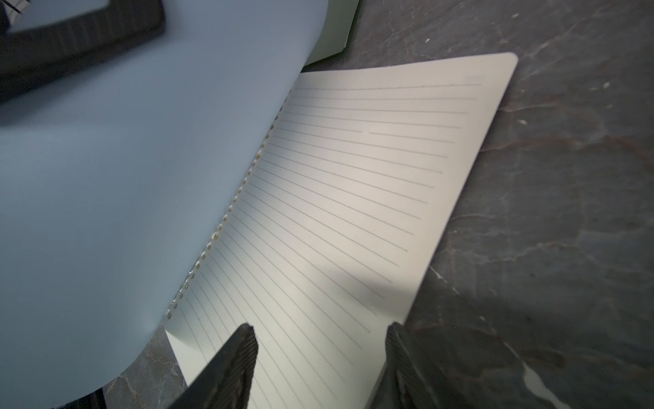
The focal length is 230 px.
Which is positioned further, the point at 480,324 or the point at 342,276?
the point at 342,276

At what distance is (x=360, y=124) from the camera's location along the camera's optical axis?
161 mm

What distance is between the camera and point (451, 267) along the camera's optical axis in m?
0.104

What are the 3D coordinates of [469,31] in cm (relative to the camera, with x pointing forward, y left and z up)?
(14.0, -9.2, 9.9)

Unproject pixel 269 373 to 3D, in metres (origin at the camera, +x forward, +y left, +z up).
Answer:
(0.136, 0.030, -0.094)

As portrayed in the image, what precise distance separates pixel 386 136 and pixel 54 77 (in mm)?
148

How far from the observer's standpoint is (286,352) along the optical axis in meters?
0.135

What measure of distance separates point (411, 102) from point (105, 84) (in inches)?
5.90

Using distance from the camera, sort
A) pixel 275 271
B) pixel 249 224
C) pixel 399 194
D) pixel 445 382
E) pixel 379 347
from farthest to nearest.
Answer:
pixel 249 224 > pixel 275 271 > pixel 399 194 > pixel 379 347 > pixel 445 382

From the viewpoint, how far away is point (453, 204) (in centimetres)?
11.1

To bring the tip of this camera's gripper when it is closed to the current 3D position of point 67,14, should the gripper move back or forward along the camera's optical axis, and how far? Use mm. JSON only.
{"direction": "back", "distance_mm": 24}

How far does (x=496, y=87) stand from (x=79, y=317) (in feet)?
0.768

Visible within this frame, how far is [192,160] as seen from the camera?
0.392 feet

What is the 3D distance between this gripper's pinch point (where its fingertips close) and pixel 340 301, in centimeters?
3.3

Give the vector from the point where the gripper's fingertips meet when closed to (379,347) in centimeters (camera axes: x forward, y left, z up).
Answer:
(1.3, -2.8, -1.3)

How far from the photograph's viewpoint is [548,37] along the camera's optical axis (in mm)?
113

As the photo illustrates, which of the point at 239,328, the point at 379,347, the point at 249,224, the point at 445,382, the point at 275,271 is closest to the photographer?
the point at 445,382

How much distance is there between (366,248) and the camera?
0.423ft

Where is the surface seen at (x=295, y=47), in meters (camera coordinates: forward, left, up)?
(0.147, 0.016, 0.094)

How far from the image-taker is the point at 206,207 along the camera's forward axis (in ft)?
0.499

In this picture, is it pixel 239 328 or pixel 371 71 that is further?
pixel 371 71

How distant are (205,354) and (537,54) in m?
0.269

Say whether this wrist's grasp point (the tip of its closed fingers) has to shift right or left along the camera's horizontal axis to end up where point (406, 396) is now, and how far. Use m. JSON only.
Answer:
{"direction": "right", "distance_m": 0.029}

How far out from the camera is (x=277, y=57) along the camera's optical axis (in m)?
0.135

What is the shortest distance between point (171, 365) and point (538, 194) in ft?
0.934

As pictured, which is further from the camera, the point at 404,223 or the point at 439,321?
the point at 404,223

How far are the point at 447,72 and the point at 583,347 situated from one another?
0.134 meters
